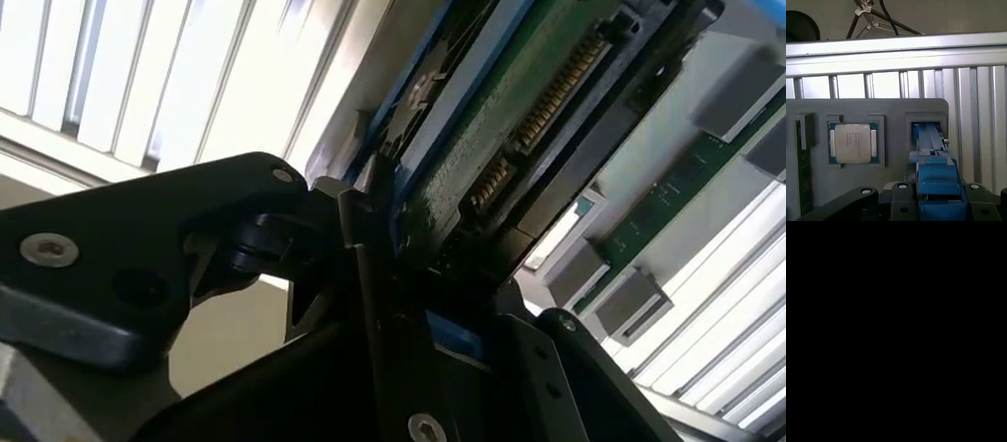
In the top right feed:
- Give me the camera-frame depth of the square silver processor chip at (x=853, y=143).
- It's 0.236 meters away.
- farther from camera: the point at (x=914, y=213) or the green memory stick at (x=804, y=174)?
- The green memory stick at (x=804, y=174) lies farther out.
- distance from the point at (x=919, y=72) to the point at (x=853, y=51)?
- Best guess: 0.077 meters.
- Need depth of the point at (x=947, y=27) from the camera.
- Approximately 1.022 meters.
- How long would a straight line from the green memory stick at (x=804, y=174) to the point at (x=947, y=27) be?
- The distance is about 0.973 meters.
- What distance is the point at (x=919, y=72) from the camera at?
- Approximately 0.247 meters.
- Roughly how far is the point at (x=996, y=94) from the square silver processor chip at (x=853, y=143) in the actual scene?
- roughly 0.170 meters
